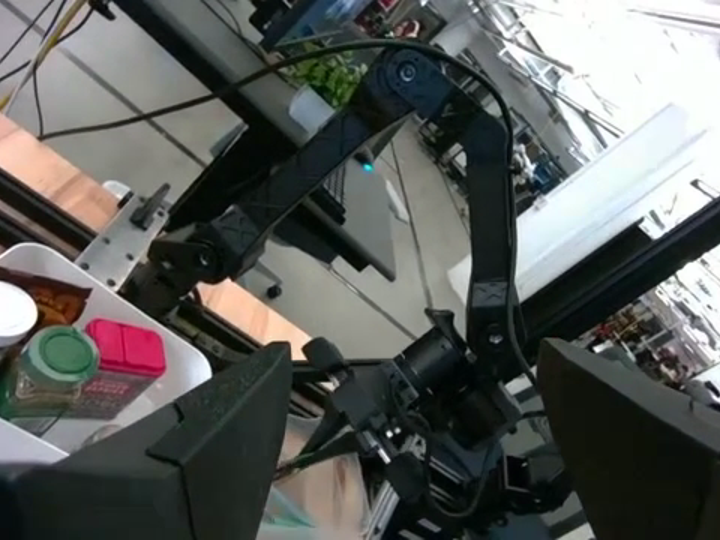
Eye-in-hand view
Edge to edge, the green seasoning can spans 4.9 cm.
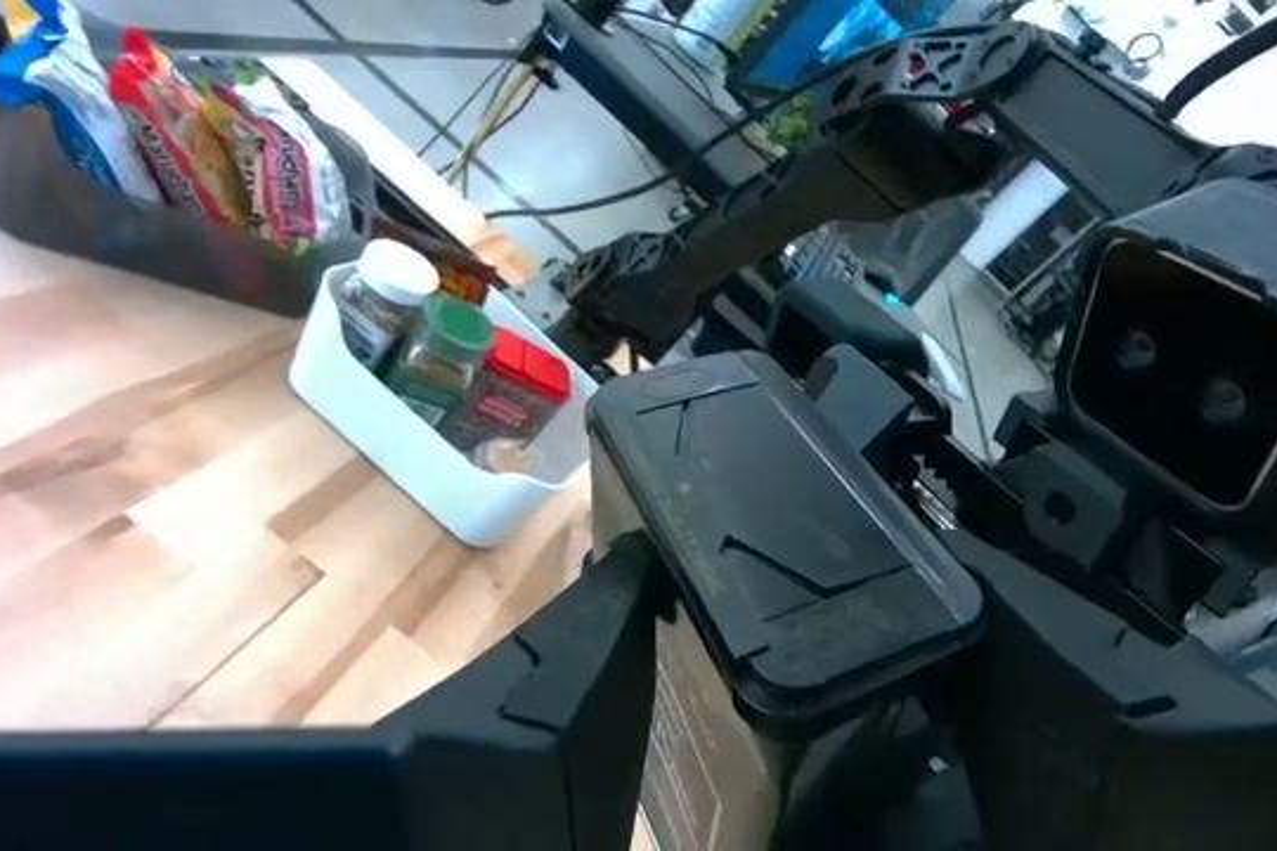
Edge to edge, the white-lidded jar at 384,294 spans 4.1 cm.
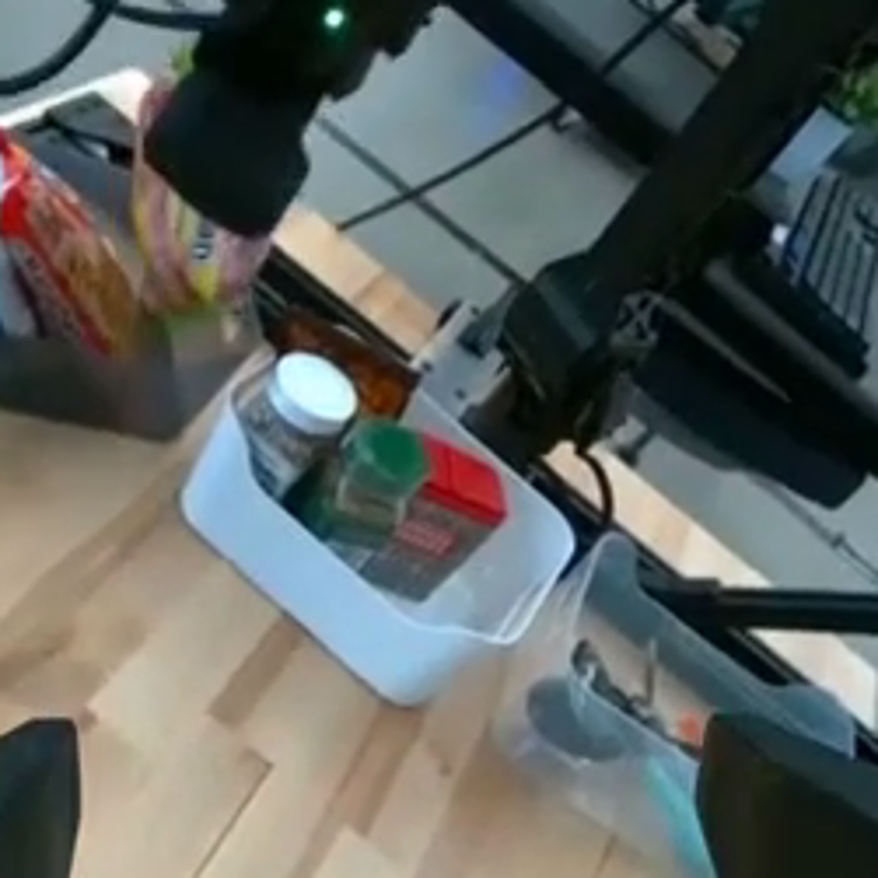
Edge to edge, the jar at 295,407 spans 6.4 cm.
